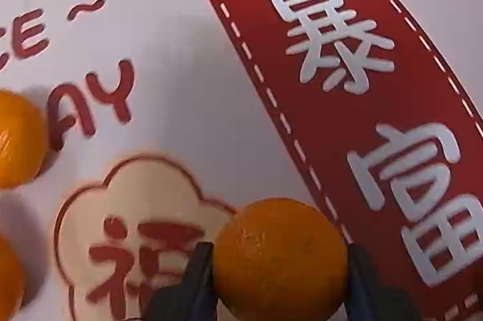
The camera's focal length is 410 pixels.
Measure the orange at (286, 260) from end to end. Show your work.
True span ≈ 3.6 cm
Endpoints: (234, 314), (327, 220)
Span in pixels = √((327 - 234)² + (314 - 220)²) = 132 px
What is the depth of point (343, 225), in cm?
15.8
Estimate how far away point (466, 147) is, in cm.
17.6
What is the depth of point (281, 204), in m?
0.11
